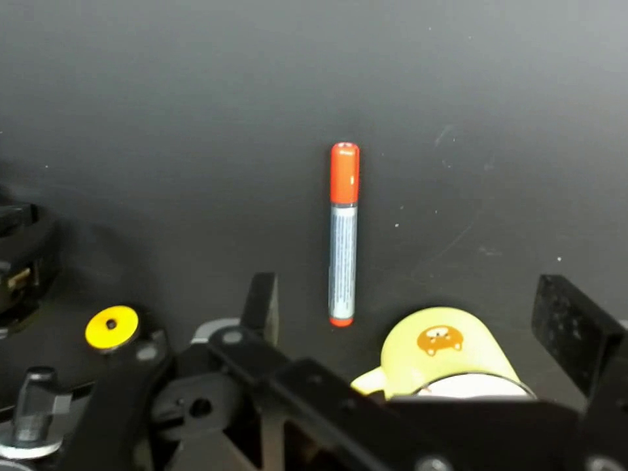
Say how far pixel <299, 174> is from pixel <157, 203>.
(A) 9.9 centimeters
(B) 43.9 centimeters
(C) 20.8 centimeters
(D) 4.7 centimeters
A
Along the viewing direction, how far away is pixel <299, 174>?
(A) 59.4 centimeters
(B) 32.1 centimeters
B
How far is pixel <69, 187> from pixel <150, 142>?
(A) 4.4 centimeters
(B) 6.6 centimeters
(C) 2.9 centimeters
B
